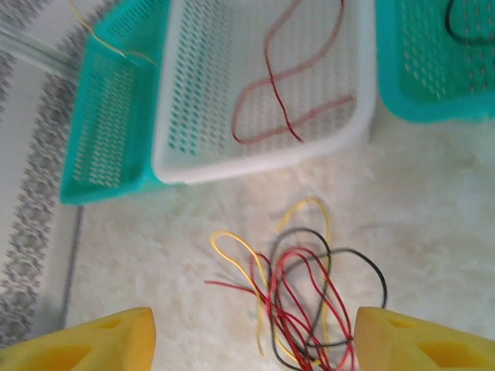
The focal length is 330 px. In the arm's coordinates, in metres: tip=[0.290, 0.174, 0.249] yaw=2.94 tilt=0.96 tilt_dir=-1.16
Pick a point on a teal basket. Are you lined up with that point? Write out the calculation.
Teal basket: pixel (438, 76)
Where the gripper would land if it went straight down: (431, 304)
Error right in the picture ≈ 0.039 m
Error up in the picture ≈ 0.188 m
Picture right, in the arm's axes = (cos(yaw), sin(yaw)) = (cos(2.94), sin(2.94)) = (-0.980, 0.200)
Picture up, in the arm's axes = (-sin(yaw), cos(yaw)) = (-0.200, -0.980)
Move = error right × picture right + error up × picture up = 0.039 × (-0.980, 0.200) + 0.188 × (-0.200, -0.980) = (-0.076, -0.176) m
Target = tip + move = (0.290, 0.174) + (-0.076, -0.176) = (0.214, -0.002) m
Distance to move = √((-0.076)² + (-0.176)²) = 0.192 m
Lined up (within 0.02 m)? 0.192 ≥ 0.02, so no
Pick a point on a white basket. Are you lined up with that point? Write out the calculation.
White basket: pixel (213, 55)
Where the gripper would land if it went straight down: (431, 304)
Error right in the picture ≈ -0.221 m
Error up in the picture ≈ 0.336 m
Picture right, in the arm's axes = (cos(yaw), sin(yaw)) = (cos(2.94), sin(2.94)) = (-0.980, 0.200)
Picture up, in the arm's axes = (-sin(yaw), cos(yaw)) = (-0.200, -0.980)
Move = error right × picture right + error up × picture up = -0.221 × (-0.980, 0.200) + 0.336 × (-0.200, -0.980) = (0.149, -0.373) m
Target = tip + move = (0.290, 0.174) + (0.149, -0.373) = (0.439, -0.199) m
Distance to move = √(0.149² + (-0.373)²) = 0.402 m
Lined up (within 0.02 m)? 0.402 ≥ 0.02, so no
